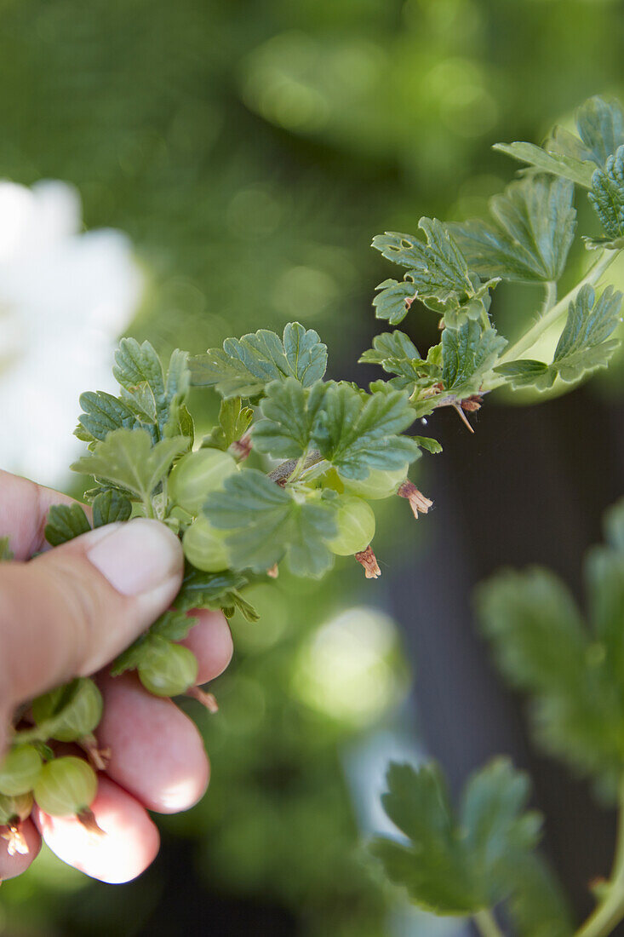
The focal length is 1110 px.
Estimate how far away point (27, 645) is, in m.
0.163
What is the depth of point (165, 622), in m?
0.168
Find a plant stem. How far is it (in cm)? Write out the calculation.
Location: (552, 314)
Endpoints: (484, 389), (612, 250)
Size in the image = √((612 − 484)² + (389 − 250)²) = 189 px
Actual size ≈ 3.0 cm
Distance = focal length × actual size ÷ size in the image = 1110 × 3.0 ÷ 189 = 17.6 cm
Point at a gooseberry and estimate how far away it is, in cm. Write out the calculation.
Location: (198, 477)
Endpoints: (174, 500), (227, 452)
Size in the image = √((227 − 174)² + (500 − 452)²) = 72 px
Actual size ≈ 1.0 cm
Distance = focal length × actual size ÷ size in the image = 1110 × 1.0 ÷ 72 = 15.4 cm
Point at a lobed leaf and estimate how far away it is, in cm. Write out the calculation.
Location: (554, 666)
Endpoints: (503, 572), (610, 775)
Size in the image = √((610 − 503)² + (775 − 572)²) = 229 px
Actual size ≈ 4.0 cm
Distance = focal length × actual size ÷ size in the image = 1110 × 4.0 ÷ 229 = 19.4 cm
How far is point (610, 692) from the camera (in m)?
0.192
